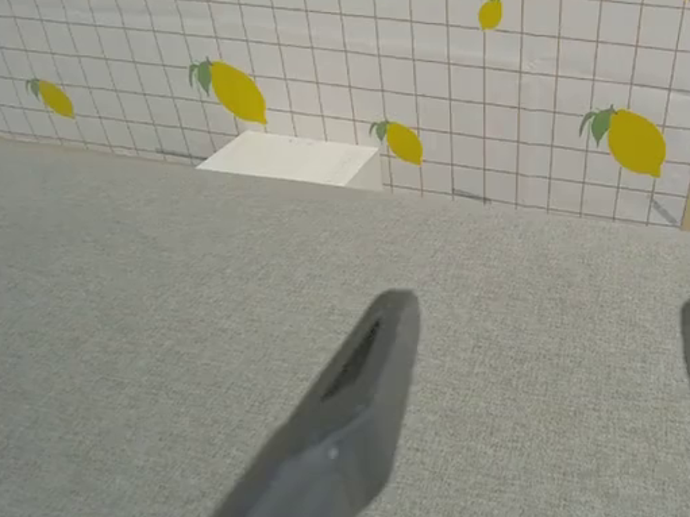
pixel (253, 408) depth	301 mm
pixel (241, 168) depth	1012 mm
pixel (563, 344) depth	310 mm
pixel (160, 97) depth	1145 mm
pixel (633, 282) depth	350 mm
